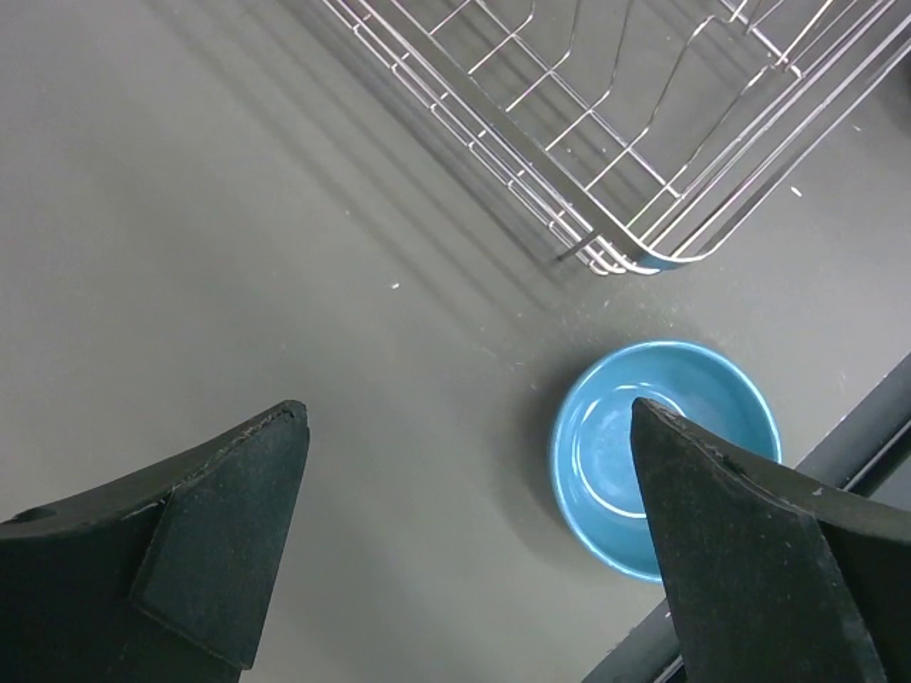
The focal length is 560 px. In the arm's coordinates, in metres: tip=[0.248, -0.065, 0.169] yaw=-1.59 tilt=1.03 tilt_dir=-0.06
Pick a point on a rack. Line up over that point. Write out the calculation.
Rack: pixel (641, 121)
Spot straight below the gripper: (450, 423)
Offset right in the picture ≈ 0.113 m
Offset up in the picture ≈ 0.178 m
Picture right, in the arm's axes = (cos(yaw), sin(yaw)) = (cos(-1.59), sin(-1.59)) = (-0.019, -1.000)
Picture up, in the arm's axes = (-sin(yaw), cos(yaw)) = (1.000, -0.019)
Move = offset right × picture right + offset up × picture up = 0.113 × (-0.019, -1.000) + 0.178 × (1.000, -0.019) = (0.176, -0.116) m
Goal = tip + move = (0.248, -0.065) + (0.176, -0.116) = (0.424, -0.181) m
Length of the move = √(0.176² + (-0.116)²) = 0.211 m
Already lined up (within 0.02 m)? 0.211 ≥ 0.02, so no
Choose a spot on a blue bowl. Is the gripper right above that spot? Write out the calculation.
Blue bowl: pixel (681, 376)
Spot straight below the gripper: (450, 423)
Offset right in the picture ≈ 0.122 m
Offset up in the picture ≈ 0.024 m
Picture right, in the arm's axes = (cos(yaw), sin(yaw)) = (cos(-1.59), sin(-1.59)) = (-0.019, -1.000)
Picture up, in the arm's axes = (-sin(yaw), cos(yaw)) = (1.000, -0.019)
Move = offset right × picture right + offset up × picture up = 0.122 × (-0.019, -1.000) + 0.024 × (1.000, -0.019) = (0.022, -0.122) m
Goal = tip + move = (0.248, -0.065) + (0.022, -0.122) = (0.270, -0.187) m
Length of the move = √(0.022² + (-0.122)²) = 0.124 m
Lined up (within 0.02 m)? 0.124 ≥ 0.02, so no
